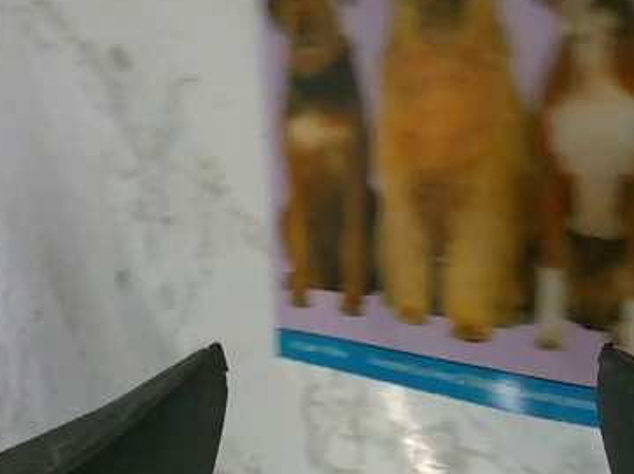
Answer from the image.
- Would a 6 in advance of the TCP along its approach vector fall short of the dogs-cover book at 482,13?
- No.
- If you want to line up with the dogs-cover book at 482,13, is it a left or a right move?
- Right.
